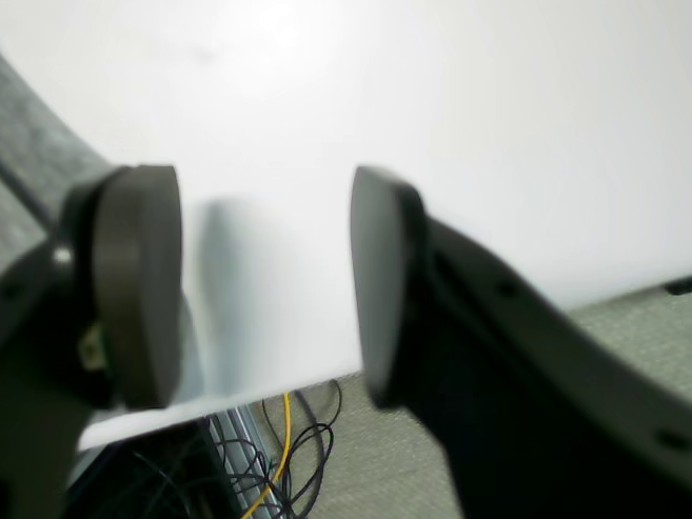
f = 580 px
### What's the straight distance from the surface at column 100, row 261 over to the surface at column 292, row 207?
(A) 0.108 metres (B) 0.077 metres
B

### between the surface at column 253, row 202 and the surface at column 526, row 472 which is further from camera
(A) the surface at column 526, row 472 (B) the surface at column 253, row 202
B

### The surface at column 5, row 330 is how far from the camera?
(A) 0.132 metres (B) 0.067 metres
B

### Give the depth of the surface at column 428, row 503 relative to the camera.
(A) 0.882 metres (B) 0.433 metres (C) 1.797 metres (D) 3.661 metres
A

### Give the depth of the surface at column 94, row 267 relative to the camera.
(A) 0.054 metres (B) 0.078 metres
B

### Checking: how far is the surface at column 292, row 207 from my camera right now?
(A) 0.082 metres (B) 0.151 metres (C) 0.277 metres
B

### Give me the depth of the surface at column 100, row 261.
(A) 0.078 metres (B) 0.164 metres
A

